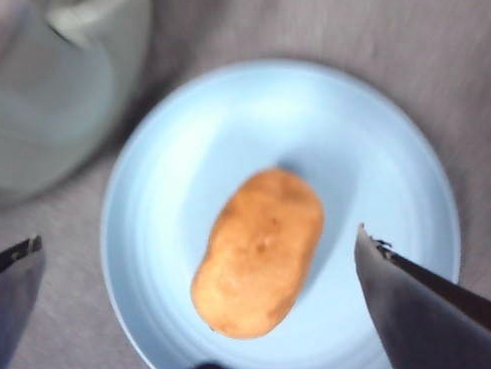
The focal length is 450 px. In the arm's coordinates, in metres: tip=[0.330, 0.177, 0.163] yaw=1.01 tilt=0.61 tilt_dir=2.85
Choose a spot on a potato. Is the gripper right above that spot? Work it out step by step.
Potato: pixel (260, 253)
Spot straight below the gripper: (236, 253)
Offset right in the image ~ 0.013 m
Offset up in the image ~ 0.000 m
Image right, in the arm's axes = (cos(yaw), sin(yaw)) = (cos(1.01), sin(1.01)) = (0.532, 0.847)
Image up, in the arm's axes = (-sin(yaw), cos(yaw)) = (-0.847, 0.532)
Move = offset right * image right + offset up * image up = 0.013 * (0.532, 0.847) + 0.000 * (-0.847, 0.532) = (0.007, 0.011) m
Target = tip + move = (0.330, 0.177) + (0.007, 0.011) = (0.337, 0.188) m
Length of the move = sqrt(0.007**2 + 0.011**2) = 0.013 m
Lined up (within 0.02 m)? 0.013 < 0.02, so yes
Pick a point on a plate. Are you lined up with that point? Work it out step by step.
Plate: pixel (176, 174)
Spot straight below the gripper: (236, 253)
Offset right in the image ~ -0.042 m
Offset up in the image ~ 0.050 m
Image right, in the arm's axes = (cos(yaw), sin(yaw)) = (cos(1.01), sin(1.01)) = (0.532, 0.847)
Image up, in the arm's axes = (-sin(yaw), cos(yaw)) = (-0.847, 0.532)
Move = offset right * image right + offset up * image up = -0.042 * (0.532, 0.847) + 0.050 * (-0.847, 0.532) = (-0.065, -0.009) m
Target = tip + move = (0.330, 0.177) + (-0.065, -0.009) = (0.265, 0.168) m
Length of the move = sqrt((-0.065)**2 + (-0.009)**2) = 0.066 m
Lined up (within 0.02 m)? 0.066 >= 0.02, so no
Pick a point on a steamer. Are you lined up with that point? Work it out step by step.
Steamer: pixel (77, 73)
Spot straight below the gripper: (236, 253)
Offset right in the image ~ -0.076 m
Offset up in the image ~ 0.087 m
Image right, in the arm's axes = (cos(yaw), sin(yaw)) = (cos(1.01), sin(1.01)) = (0.532, 0.847)
Image up, in the arm's axes = (-sin(yaw), cos(yaw)) = (-0.847, 0.532)
Move = offset right * image right + offset up * image up = -0.076 * (0.532, 0.847) + 0.087 * (-0.847, 0.532) = (-0.114, -0.018) m
Target = tip + move = (0.330, 0.177) + (-0.114, -0.018) = (0.216, 0.159) m
Length of the move = sqrt((-0.114)**2 + (-0.018)**2) = 0.115 m
Lined up (within 0.02 m)? 0.115 >= 0.02, so no
